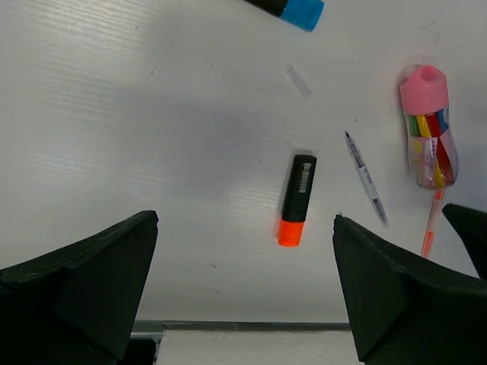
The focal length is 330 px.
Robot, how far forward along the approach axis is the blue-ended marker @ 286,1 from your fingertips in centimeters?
19.9 centimeters.

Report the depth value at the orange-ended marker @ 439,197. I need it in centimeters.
41.8 centimeters.

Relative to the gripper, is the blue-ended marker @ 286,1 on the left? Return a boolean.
False

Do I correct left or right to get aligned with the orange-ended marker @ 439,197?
Right.

